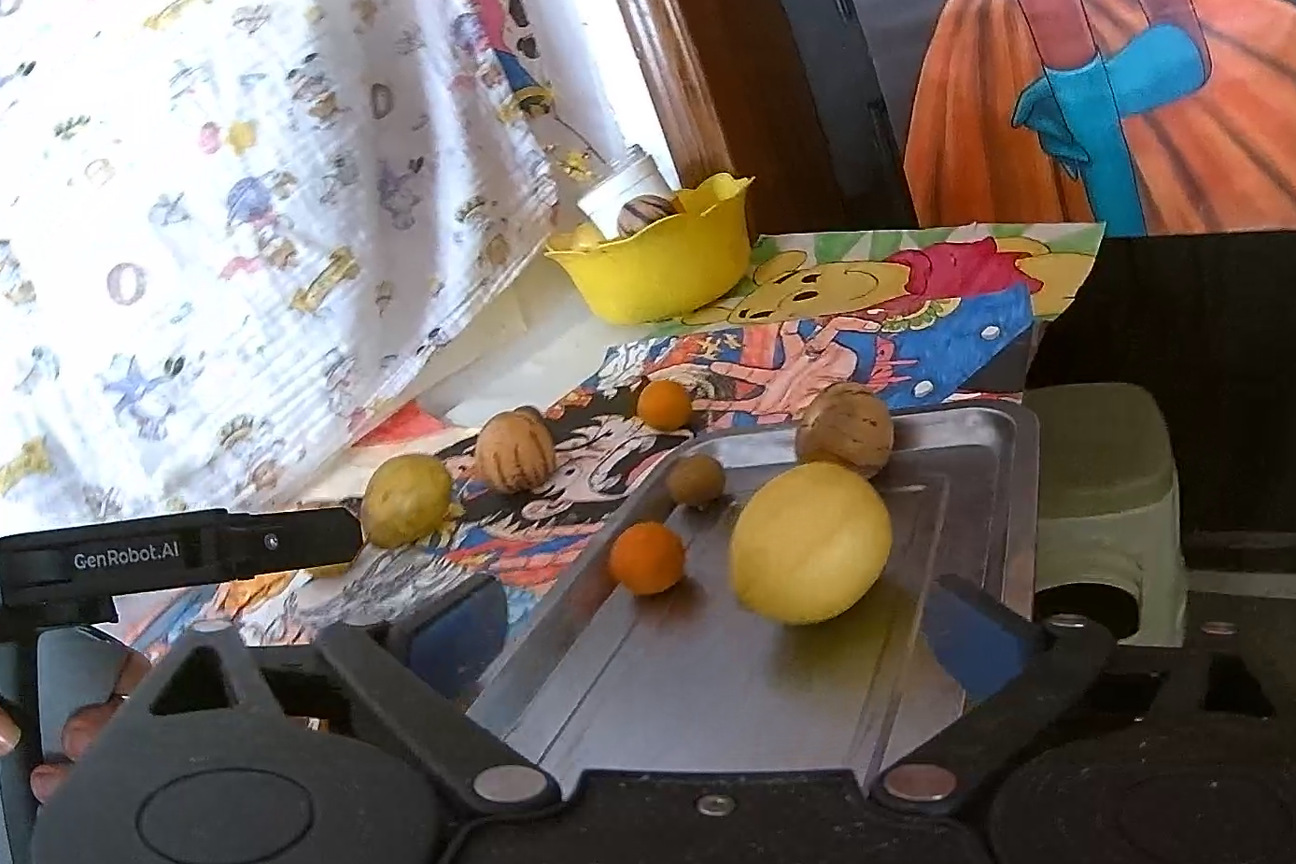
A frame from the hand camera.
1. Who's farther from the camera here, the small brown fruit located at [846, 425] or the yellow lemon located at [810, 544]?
small brown fruit
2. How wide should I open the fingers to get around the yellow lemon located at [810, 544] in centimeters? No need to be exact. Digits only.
5
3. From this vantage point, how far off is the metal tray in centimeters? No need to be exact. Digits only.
25
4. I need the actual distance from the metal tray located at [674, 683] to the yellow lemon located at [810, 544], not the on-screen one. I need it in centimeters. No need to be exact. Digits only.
8
